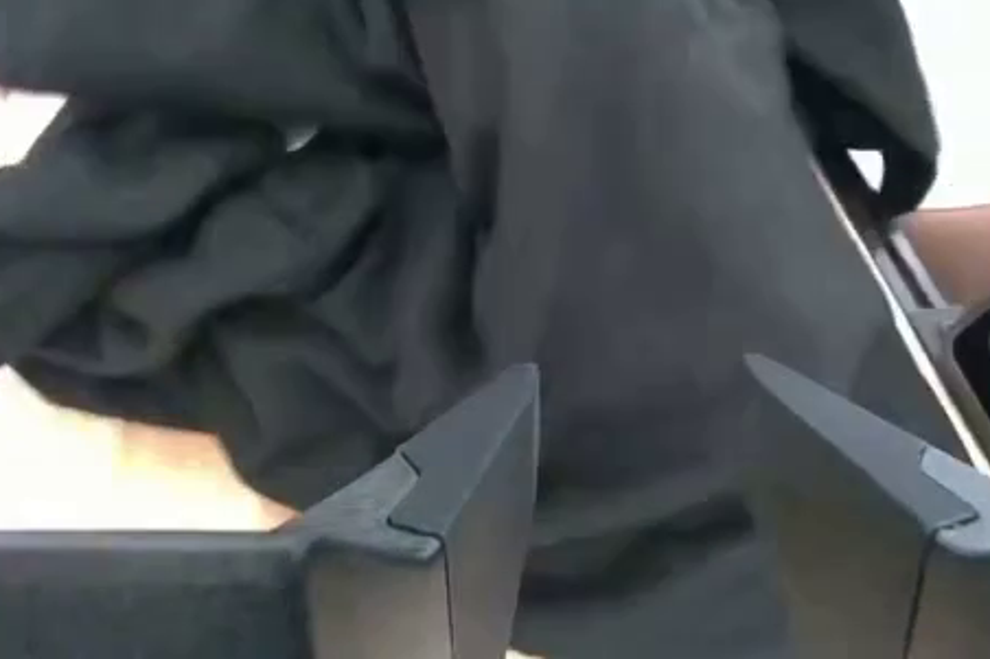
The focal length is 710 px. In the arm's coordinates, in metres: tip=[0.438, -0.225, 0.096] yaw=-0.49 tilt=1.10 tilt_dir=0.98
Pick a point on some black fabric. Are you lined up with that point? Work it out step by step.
Black fabric: pixel (522, 156)
Going straight down, the gripper lands at: (539, 606)
Gap right in the picture ≈ -0.018 m
Gap up in the picture ≈ 0.085 m
Picture right, in the arm's axes = (cos(yaw), sin(yaw)) = (cos(-0.49), sin(-0.49)) = (0.882, -0.471)
Picture up, in the arm's axes = (-sin(yaw), cos(yaw)) = (0.471, 0.882)
Move = gap right × picture right + gap up × picture up = -0.018 × (0.882, -0.471) + 0.085 × (0.471, 0.882) = (0.024, 0.083) m
Target = tip + move = (0.438, -0.225) + (0.024, 0.083) = (0.462, -0.142) m
Length of the move = √(0.024² + 0.083²) = 0.086 m
Lined up (within 0.02 m)? 0.086 ≥ 0.02, so no
